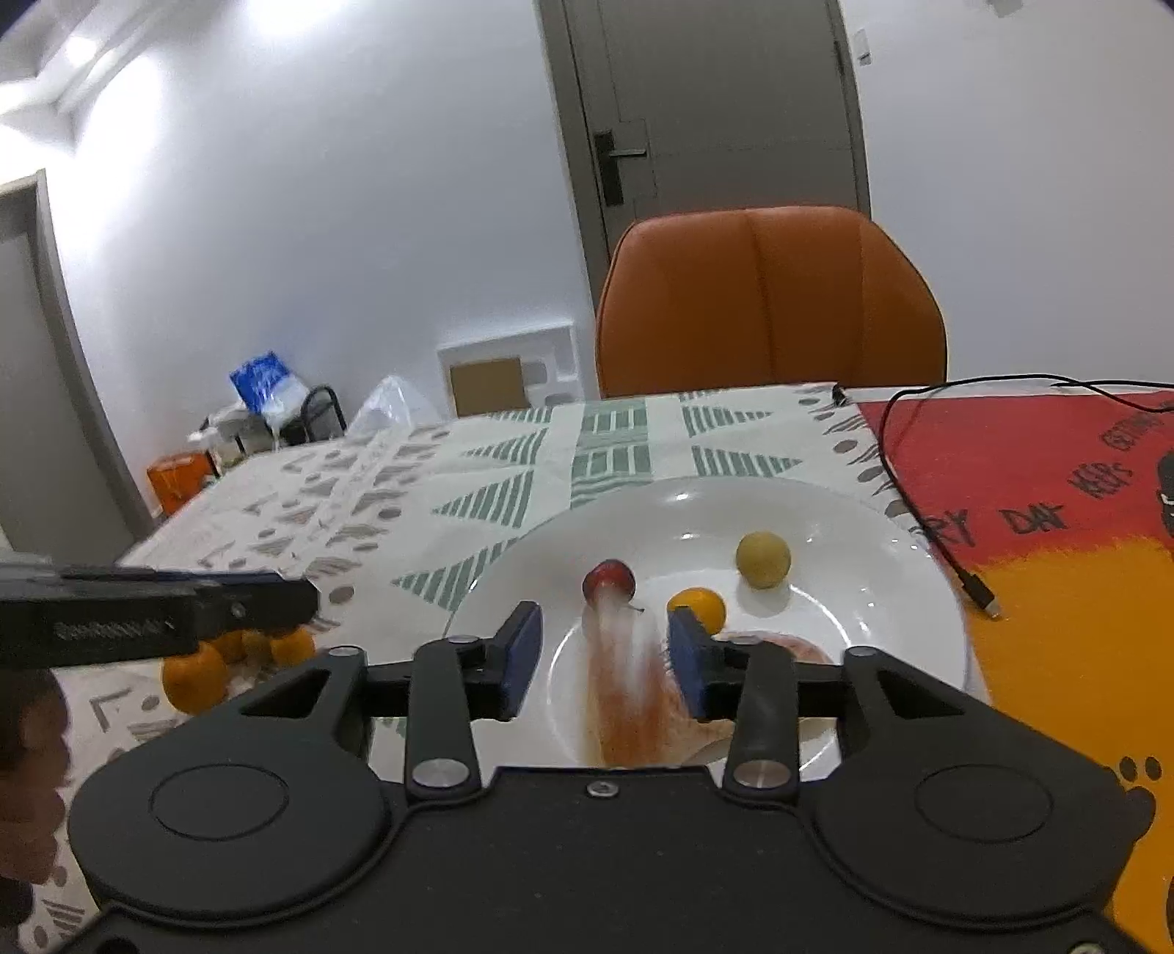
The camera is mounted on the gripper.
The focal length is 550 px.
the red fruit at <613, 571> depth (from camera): 25.4 cm.
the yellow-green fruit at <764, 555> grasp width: 2.7 cm.
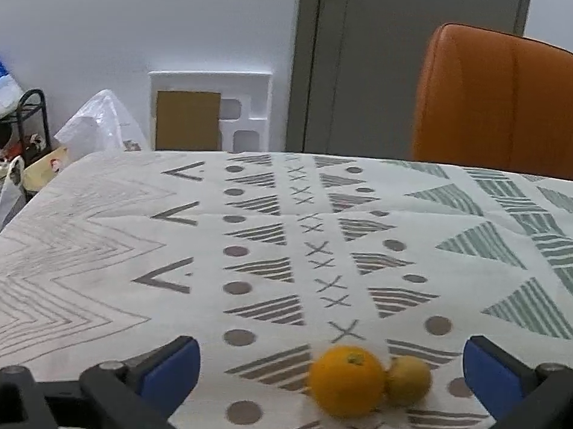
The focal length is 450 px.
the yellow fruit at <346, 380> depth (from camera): 21.5 cm.
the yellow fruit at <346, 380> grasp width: 4.0 cm.
